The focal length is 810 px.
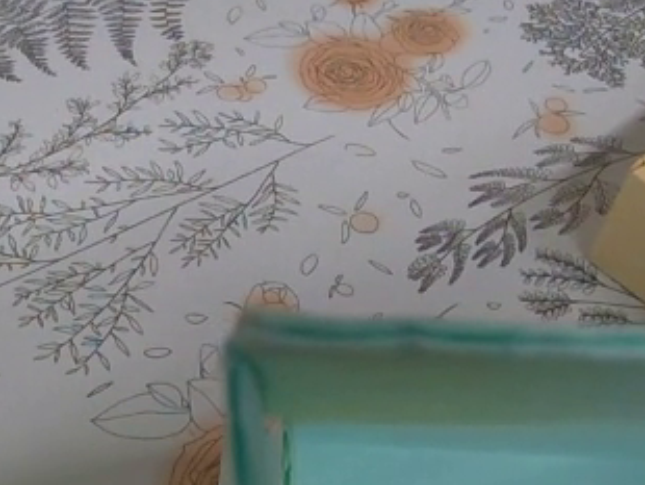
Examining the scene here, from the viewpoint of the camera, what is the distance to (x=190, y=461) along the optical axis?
0.205 metres

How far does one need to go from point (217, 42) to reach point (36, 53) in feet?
0.230

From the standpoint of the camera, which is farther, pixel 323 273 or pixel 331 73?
pixel 331 73

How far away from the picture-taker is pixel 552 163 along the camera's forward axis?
0.290 m

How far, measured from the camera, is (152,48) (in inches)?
12.37

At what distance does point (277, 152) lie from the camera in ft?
0.925

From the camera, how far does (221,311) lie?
23.6 cm

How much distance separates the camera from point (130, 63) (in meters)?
0.307

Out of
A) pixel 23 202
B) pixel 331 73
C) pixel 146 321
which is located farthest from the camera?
pixel 331 73

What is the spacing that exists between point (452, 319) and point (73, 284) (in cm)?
11.5

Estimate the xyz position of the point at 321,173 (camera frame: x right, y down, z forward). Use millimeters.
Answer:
(-1, -23, 278)

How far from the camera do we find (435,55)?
32.6 cm

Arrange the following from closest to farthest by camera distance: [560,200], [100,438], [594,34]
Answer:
[100,438]
[560,200]
[594,34]

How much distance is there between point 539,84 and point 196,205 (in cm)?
14.5

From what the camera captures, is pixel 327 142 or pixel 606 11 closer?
pixel 327 142

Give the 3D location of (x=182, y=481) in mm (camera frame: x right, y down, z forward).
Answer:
(-36, 61, 202)

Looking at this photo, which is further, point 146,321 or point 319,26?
point 319,26

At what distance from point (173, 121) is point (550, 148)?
0.442 feet

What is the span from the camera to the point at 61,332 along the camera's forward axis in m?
0.227

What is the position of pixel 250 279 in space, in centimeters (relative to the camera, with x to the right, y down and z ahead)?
(-2.2, 1.1, 24.5)

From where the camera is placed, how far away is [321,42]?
0.326m

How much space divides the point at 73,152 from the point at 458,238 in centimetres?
13.2

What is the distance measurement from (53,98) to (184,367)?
0.413 ft
